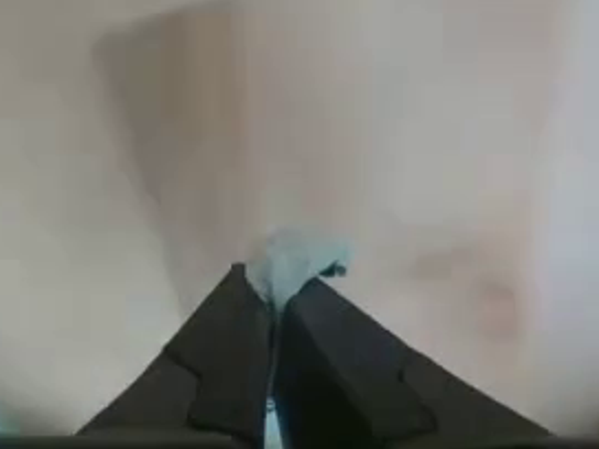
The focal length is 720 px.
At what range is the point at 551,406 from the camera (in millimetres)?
243

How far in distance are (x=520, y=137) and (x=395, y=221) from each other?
0.031 metres

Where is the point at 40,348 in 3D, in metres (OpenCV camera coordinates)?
(-0.052, 0.025, 0.141)

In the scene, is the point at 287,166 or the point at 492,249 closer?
the point at 287,166

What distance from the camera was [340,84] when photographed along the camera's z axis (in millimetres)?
129

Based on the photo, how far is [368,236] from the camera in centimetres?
15.8

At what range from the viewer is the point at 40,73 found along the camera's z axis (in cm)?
10.4

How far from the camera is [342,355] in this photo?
0.252 ft

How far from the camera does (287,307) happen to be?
9.0 cm

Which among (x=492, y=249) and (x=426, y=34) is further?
(x=492, y=249)

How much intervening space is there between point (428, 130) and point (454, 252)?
0.127ft

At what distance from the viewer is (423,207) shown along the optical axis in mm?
159

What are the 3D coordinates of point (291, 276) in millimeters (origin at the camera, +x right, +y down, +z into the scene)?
(-1, 7, 101)

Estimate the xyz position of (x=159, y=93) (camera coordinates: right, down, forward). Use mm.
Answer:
(-23, -22, 115)

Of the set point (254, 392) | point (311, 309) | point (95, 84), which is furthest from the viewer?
point (95, 84)

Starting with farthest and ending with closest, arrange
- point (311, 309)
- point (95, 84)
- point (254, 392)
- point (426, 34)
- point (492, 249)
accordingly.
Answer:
point (492, 249), point (426, 34), point (95, 84), point (311, 309), point (254, 392)

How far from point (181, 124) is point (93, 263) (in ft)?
0.109

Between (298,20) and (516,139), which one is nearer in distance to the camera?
(298,20)

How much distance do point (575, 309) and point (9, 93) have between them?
165 millimetres

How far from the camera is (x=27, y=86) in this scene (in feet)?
0.344

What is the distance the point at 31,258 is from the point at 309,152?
0.181ft

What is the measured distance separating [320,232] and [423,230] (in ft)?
0.085

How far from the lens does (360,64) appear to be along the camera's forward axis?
12.8cm
